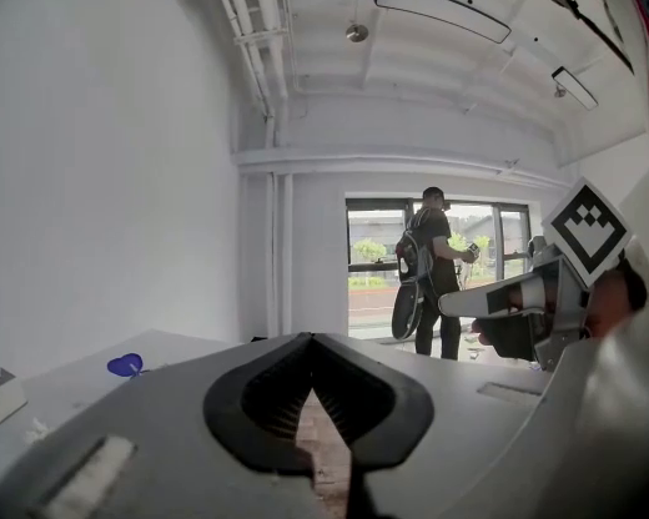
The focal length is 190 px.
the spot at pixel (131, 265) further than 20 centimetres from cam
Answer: yep
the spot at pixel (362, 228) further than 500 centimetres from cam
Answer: nope
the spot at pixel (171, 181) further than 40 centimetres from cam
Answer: yep
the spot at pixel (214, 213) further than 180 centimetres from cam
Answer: nope
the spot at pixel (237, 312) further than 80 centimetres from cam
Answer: yep
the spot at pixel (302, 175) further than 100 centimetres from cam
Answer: yep
